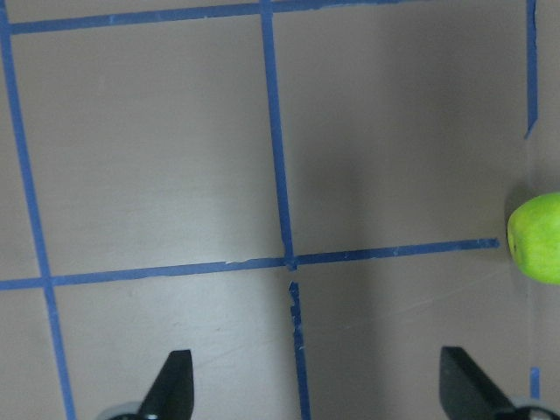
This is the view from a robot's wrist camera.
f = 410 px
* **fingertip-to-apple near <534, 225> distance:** 297 mm
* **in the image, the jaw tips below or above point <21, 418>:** above
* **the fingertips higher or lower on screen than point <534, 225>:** lower
